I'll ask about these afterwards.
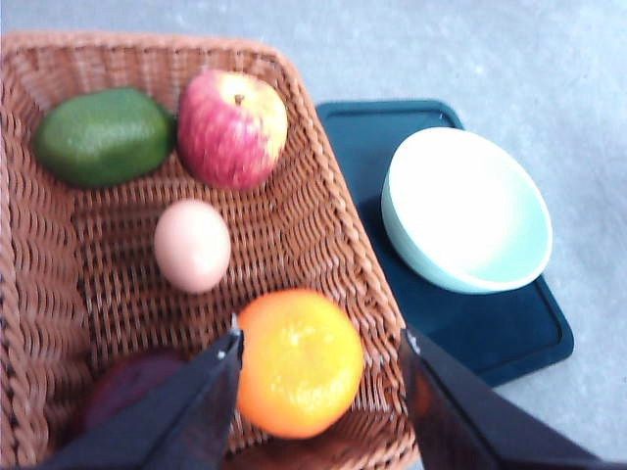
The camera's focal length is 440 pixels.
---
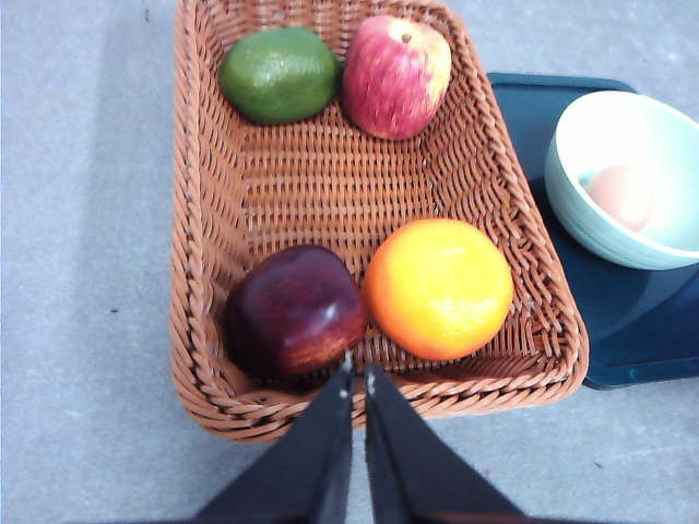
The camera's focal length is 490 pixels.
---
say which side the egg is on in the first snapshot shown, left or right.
Left

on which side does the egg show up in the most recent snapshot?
Right

